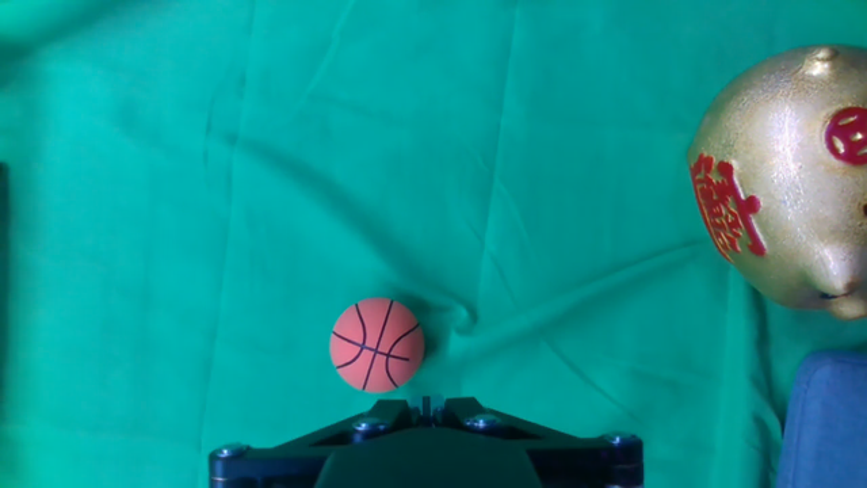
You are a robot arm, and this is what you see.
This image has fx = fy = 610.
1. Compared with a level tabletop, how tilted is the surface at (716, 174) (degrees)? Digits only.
80
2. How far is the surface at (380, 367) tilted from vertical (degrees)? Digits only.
73
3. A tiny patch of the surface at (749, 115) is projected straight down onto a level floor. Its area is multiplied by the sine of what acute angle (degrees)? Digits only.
30
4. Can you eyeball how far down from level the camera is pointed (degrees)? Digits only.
89
